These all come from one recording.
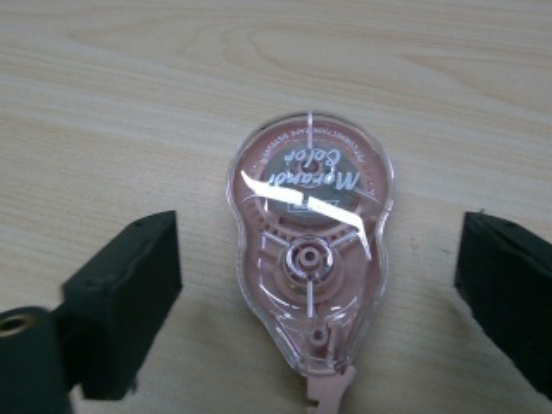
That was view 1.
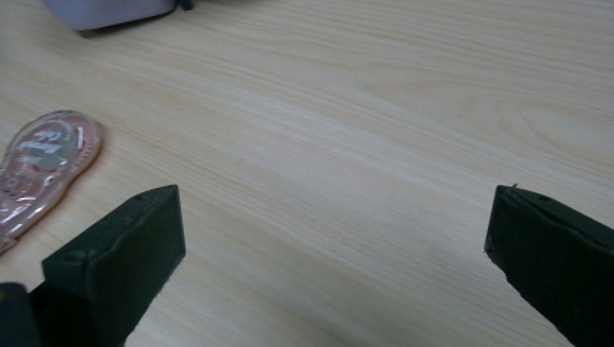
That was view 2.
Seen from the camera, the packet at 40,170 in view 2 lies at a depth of 17.8 cm.
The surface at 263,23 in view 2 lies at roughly 24.8 cm from the camera.
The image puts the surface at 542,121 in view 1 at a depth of 13.8 cm.
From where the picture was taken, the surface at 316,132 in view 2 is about 18.5 cm away.
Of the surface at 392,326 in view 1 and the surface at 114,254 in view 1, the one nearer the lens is the surface at 114,254 in view 1.
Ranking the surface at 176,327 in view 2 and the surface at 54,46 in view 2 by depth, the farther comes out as the surface at 54,46 in view 2.
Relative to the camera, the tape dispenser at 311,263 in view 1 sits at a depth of 10.0 cm.
